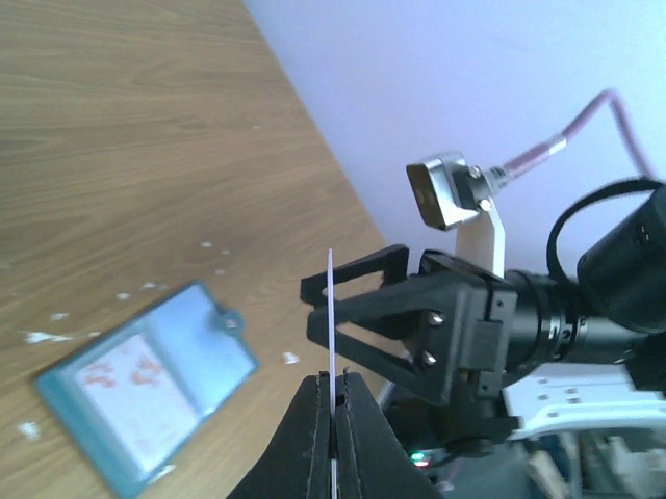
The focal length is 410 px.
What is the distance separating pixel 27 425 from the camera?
0.829 ft

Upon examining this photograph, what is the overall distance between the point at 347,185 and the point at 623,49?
1.369 feet

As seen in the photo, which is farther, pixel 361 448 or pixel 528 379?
pixel 528 379

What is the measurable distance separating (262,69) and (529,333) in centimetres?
57.3

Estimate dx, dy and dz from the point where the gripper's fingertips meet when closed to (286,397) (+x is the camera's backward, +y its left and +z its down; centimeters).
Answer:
(-32.0, 4.6, 11.2)

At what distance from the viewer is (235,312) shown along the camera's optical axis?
1.280ft

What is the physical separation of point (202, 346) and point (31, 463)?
136mm

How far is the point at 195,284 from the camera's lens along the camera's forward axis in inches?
15.09

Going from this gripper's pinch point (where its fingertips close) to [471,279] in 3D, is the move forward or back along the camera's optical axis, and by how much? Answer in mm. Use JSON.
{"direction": "forward", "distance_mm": 109}

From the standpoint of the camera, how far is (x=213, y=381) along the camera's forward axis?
13.74 inches

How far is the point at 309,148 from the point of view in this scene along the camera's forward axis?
649mm

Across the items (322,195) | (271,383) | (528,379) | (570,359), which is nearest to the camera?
(570,359)

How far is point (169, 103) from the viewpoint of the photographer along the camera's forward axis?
0.457 meters

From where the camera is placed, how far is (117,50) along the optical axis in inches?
16.96

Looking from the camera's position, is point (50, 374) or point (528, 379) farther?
point (528, 379)

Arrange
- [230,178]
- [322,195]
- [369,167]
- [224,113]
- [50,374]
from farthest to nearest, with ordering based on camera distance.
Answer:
[369,167] → [322,195] → [224,113] → [230,178] → [50,374]

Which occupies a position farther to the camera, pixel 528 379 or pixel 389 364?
pixel 528 379

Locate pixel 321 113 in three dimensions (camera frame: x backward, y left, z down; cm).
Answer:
(-73.5, 1.9, -25.3)

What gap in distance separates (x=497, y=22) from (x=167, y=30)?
0.447 meters

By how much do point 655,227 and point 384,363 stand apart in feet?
0.464

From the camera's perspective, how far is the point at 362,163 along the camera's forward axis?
734mm

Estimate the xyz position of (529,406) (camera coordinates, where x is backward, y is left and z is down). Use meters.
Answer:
(-0.419, -0.204, 0.159)

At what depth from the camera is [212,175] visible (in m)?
0.464

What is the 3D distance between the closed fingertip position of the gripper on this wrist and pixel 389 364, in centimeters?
11.7

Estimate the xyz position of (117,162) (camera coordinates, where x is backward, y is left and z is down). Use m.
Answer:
(-0.377, 0.199, -0.085)

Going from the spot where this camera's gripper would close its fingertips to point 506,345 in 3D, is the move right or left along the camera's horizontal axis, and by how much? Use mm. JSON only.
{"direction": "right", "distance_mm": 87}

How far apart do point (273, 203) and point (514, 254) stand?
411mm
